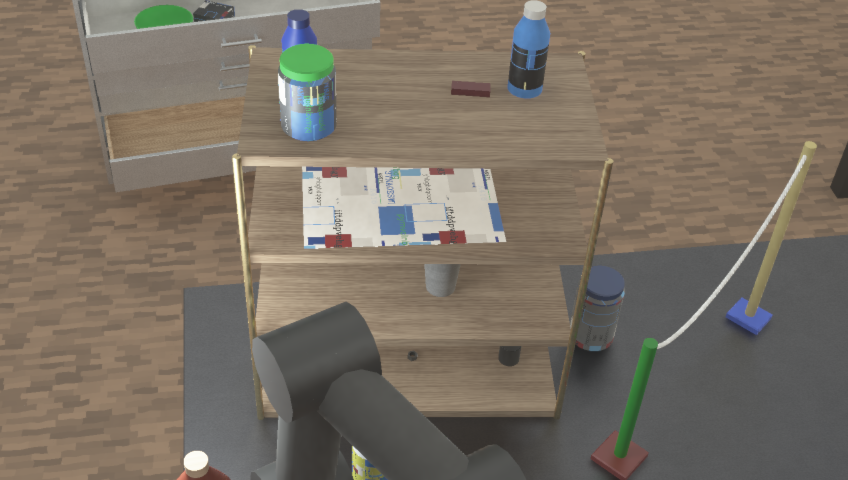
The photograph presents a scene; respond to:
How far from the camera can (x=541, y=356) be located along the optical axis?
6.324ft

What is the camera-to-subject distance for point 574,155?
1.48 meters

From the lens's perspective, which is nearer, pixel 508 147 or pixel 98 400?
pixel 508 147

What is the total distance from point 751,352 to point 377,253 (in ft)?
2.60

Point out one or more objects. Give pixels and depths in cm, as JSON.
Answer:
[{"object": "cylinder", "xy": [509, 355], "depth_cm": 188.7}, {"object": "block", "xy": [470, 89], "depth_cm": 156.2}]

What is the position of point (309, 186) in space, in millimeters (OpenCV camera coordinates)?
(-177, -83, 1683)

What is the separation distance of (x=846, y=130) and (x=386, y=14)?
1646 millimetres

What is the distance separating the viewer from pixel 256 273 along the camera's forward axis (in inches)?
117.49

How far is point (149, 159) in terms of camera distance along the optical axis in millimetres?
2955

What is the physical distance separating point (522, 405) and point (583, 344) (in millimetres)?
184

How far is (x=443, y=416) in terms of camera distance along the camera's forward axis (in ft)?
6.03

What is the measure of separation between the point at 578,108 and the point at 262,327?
59.3 cm

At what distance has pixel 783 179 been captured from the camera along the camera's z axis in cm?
338.7

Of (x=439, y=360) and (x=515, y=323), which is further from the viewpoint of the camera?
(x=439, y=360)

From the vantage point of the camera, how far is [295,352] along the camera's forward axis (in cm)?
122.7

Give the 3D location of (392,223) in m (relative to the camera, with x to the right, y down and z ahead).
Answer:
(-0.047, -0.025, 1.629)

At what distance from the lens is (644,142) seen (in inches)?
137.57
